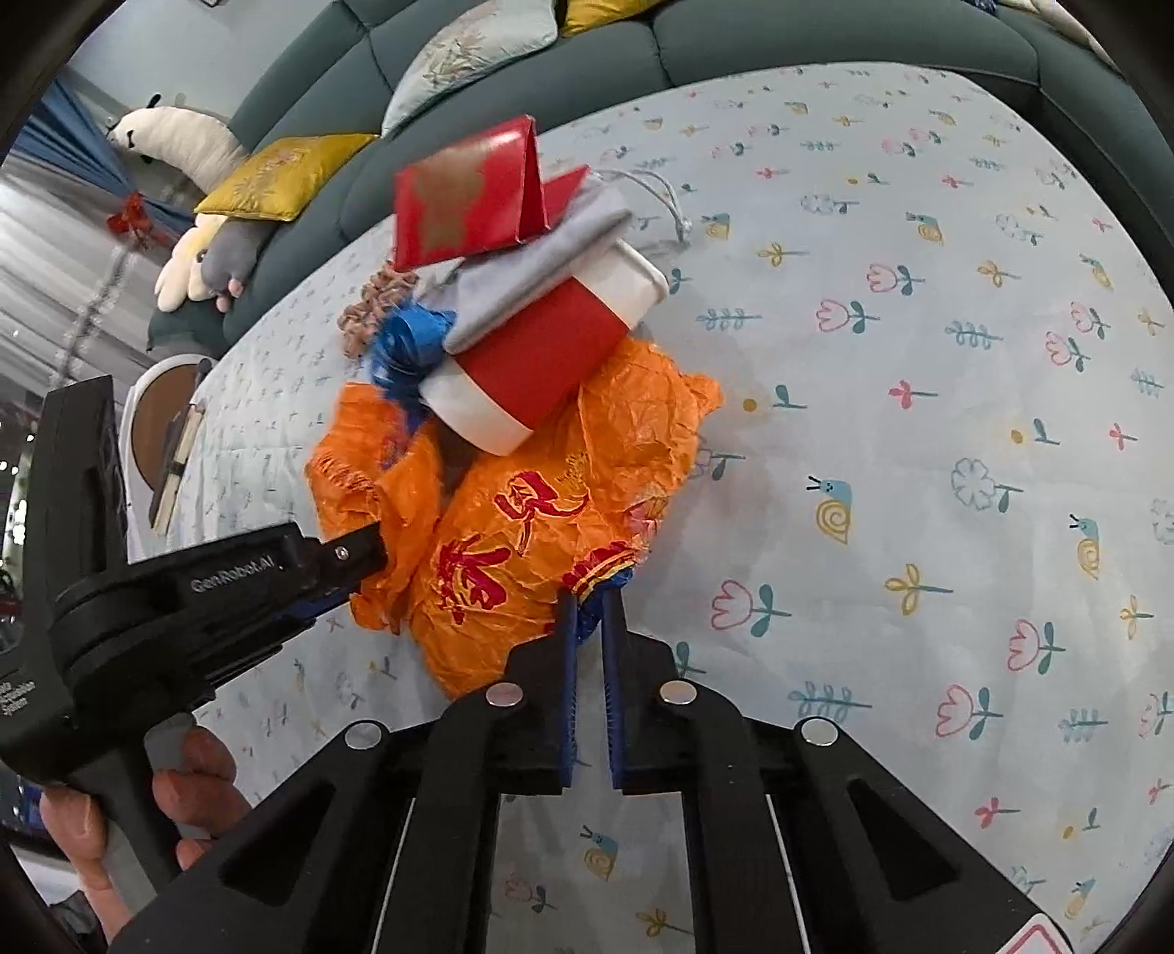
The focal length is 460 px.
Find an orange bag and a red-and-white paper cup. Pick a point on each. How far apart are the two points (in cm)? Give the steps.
Orange bag: pixel (536, 521), depth ≈ 13.1 cm
Red-and-white paper cup: pixel (499, 389), depth ≈ 14.0 cm
Gap in the image plane ≈ 4.3 cm
Depth gap = 14.0 - 13.1 = 0.9 cm
Distance = √(gap in the image plane² + depth gap²) = √(4.3² + 0.9²) = 4.4 cm
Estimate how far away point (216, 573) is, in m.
0.083
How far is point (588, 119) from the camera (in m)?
0.270
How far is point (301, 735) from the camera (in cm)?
19.9
